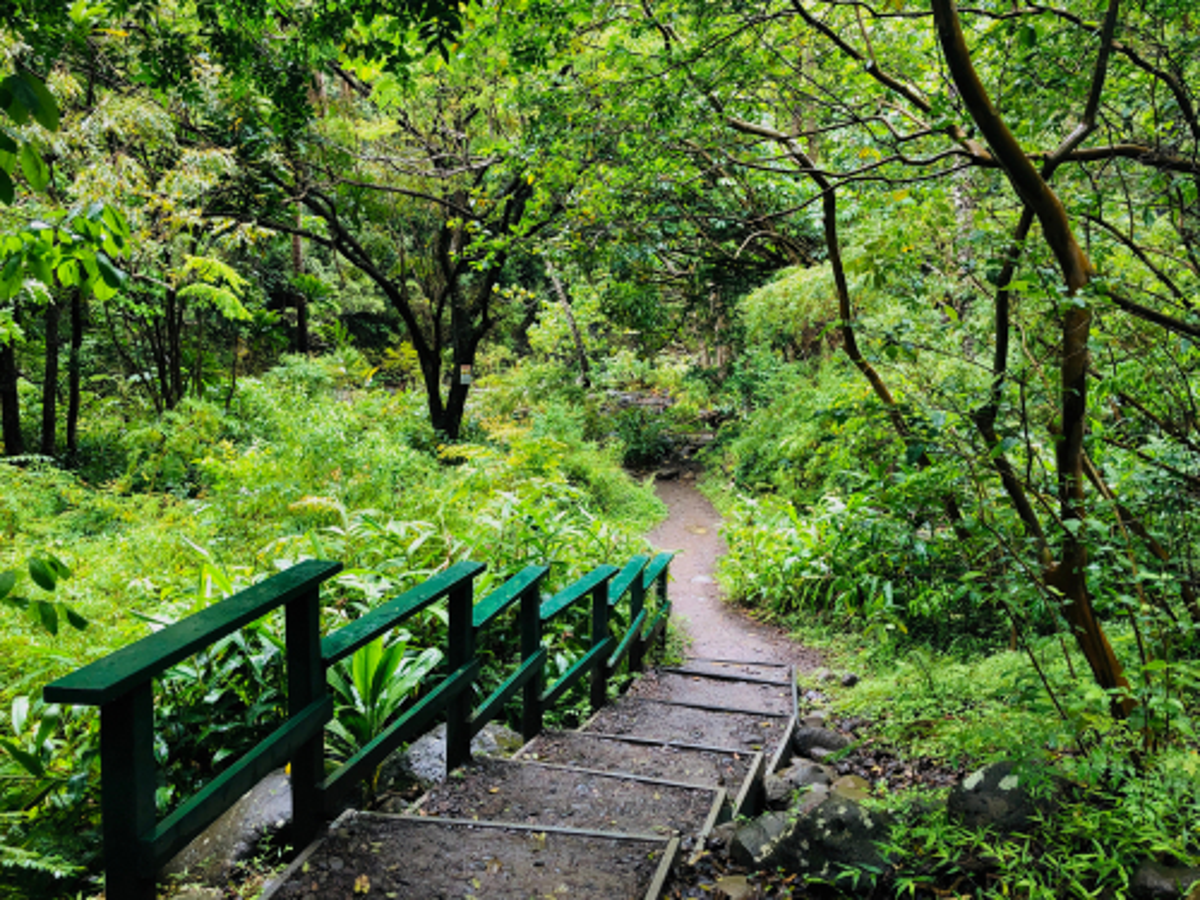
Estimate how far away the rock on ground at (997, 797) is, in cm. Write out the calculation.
Edges: (947, 806), (1037, 806)
Actual span: about 30.2 cm
Span in pixels = 1037 - 947 = 90 px
Focal length: about 760 px
Depth = focal length * actual span / span in pixels = 760 * 30.2 / 90 = 255.0 cm
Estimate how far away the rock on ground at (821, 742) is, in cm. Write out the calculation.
Edges: (792, 737), (849, 744)
Actual span: about 35.0 cm
Span in pixels = sqrt((849 - 792)^2 + (744 - 737)^2) = 57 px
Depth = focal length * actual span / span in pixels = 760 * 35.0 / 57 = 466.7 cm
